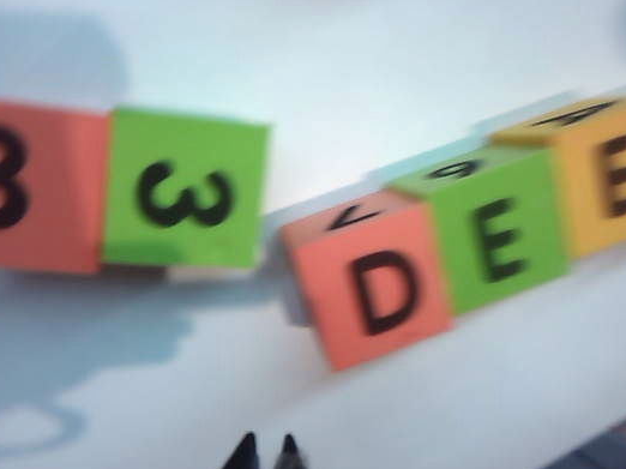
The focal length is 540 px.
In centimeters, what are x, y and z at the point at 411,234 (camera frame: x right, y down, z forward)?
(3.6, 0.0, 19.5)

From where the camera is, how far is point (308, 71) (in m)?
0.225

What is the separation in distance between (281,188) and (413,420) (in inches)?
5.26

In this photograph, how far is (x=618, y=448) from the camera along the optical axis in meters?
0.553

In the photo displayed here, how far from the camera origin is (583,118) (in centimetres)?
21.1

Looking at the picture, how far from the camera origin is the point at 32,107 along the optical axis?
166 millimetres

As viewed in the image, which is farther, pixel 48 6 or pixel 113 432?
pixel 113 432

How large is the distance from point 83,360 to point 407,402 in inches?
5.93

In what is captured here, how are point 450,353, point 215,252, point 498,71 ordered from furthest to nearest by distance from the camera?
point 450,353
point 498,71
point 215,252

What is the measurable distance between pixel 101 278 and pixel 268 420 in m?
0.100

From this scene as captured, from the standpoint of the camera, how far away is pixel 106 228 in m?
0.176

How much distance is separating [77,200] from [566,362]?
0.242 metres

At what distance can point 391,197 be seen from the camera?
22.0 cm

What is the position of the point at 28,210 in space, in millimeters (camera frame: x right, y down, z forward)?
(-88, -7, 172)

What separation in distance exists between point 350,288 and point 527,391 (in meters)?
0.140

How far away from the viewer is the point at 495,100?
0.790ft

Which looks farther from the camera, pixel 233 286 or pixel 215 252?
pixel 233 286

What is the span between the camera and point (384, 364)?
0.855 feet

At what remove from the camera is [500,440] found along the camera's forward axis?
0.281 metres

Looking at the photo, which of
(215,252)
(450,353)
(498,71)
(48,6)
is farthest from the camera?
(450,353)

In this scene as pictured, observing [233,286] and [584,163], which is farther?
[233,286]

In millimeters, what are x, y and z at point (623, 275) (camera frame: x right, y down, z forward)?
(156, 20, 272)

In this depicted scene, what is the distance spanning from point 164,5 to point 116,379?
0.514 feet
